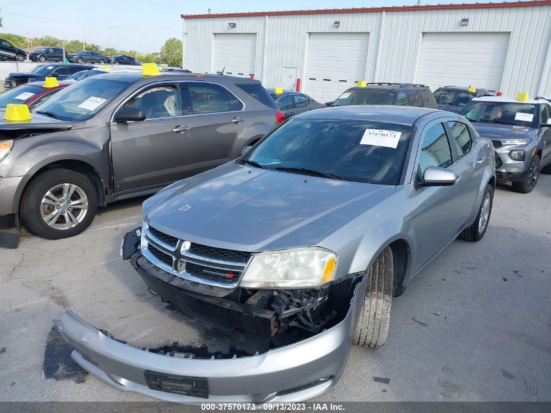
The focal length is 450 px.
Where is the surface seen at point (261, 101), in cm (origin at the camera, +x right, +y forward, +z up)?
(-22, 696, 164)

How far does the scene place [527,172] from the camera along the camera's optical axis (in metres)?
7.74

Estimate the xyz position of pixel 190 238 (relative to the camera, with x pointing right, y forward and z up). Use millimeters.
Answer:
(-506, 2651, -190)

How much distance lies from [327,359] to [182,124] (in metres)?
4.32

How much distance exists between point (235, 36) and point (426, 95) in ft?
57.6

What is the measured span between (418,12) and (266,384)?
21220mm

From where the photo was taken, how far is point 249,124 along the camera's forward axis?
21.7ft

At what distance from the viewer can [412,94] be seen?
1052 centimetres

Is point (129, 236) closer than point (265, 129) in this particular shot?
Yes

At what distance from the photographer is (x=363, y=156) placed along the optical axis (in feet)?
11.6

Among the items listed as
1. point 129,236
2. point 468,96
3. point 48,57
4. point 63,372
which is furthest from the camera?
point 48,57

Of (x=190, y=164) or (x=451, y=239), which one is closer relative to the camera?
(x=451, y=239)

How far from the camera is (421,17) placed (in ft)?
65.4

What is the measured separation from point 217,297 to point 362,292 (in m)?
0.83

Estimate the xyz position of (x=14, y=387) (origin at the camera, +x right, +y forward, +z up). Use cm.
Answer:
(-155, 265, -108)

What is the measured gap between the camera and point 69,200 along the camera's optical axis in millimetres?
4951

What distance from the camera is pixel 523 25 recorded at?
1781 cm

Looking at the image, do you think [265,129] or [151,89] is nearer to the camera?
[151,89]

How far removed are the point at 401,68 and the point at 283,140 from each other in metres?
18.5

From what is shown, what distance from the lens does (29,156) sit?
4.57m

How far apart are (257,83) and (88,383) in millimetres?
5327

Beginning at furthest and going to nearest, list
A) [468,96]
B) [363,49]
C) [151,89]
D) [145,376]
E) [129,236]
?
[363,49] → [468,96] → [151,89] → [129,236] → [145,376]

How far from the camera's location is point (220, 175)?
366 centimetres
